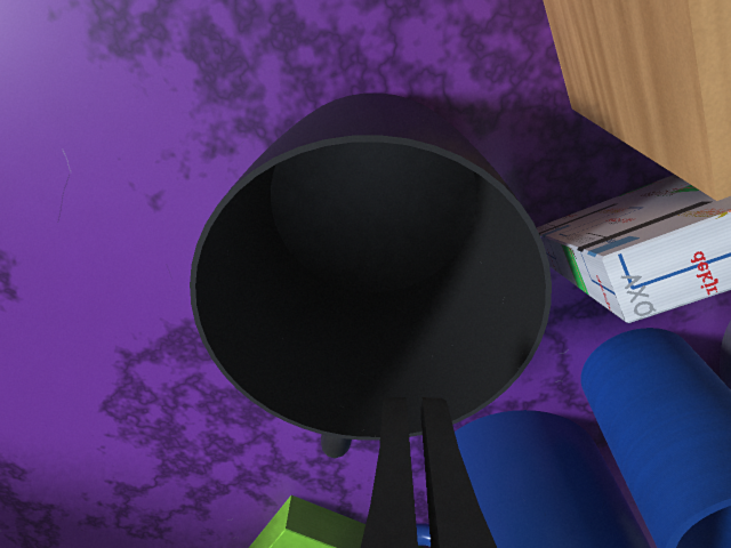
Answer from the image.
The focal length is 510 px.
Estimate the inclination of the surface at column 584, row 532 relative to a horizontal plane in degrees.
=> 88°
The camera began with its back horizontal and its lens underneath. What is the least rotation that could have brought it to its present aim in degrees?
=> 30°
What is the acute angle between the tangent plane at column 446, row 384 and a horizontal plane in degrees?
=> 88°
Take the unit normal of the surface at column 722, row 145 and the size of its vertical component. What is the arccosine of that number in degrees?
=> 0°
